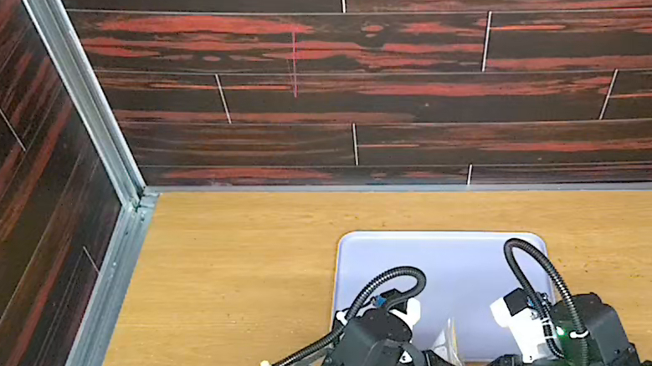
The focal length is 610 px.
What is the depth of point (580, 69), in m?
1.025
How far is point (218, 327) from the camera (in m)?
1.031
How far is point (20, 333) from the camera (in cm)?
90.7
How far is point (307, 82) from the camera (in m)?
1.048
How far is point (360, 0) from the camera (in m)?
0.924
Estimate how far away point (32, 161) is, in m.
0.928
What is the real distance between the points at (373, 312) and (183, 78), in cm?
63.1
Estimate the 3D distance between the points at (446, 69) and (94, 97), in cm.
60.4
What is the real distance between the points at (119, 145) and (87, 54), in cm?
18.8
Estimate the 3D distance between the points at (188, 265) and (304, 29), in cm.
46.1
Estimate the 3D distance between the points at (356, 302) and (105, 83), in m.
0.735
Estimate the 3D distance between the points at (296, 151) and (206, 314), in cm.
35.1
